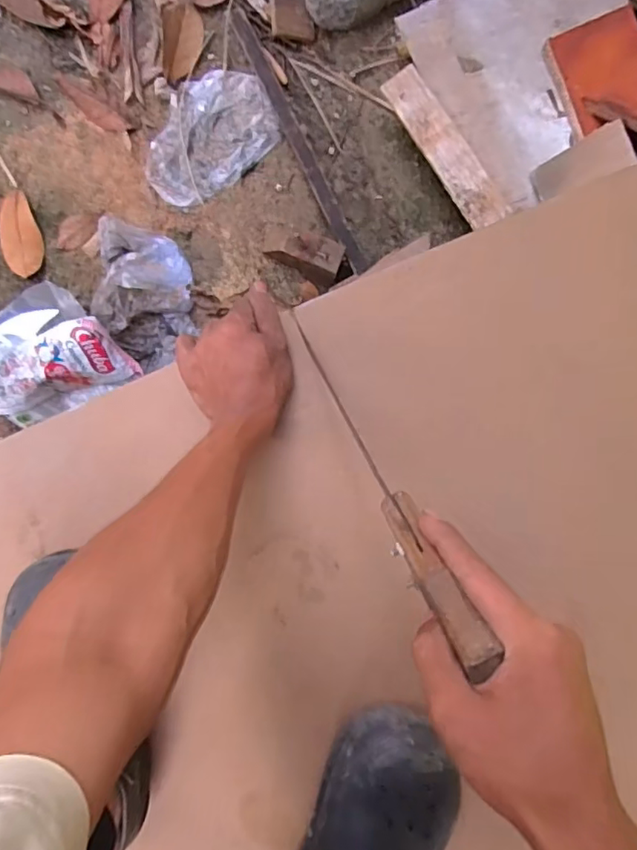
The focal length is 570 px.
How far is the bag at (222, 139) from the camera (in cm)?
79.6
